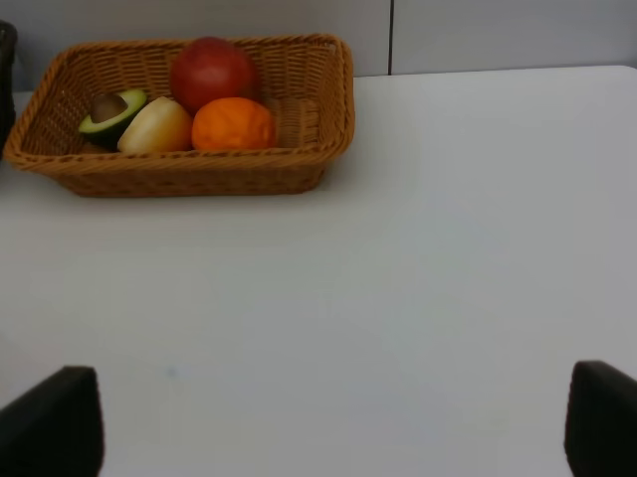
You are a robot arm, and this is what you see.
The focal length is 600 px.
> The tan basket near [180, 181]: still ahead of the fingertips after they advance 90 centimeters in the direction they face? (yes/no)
No
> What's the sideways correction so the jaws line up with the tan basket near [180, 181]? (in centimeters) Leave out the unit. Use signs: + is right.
-11.8
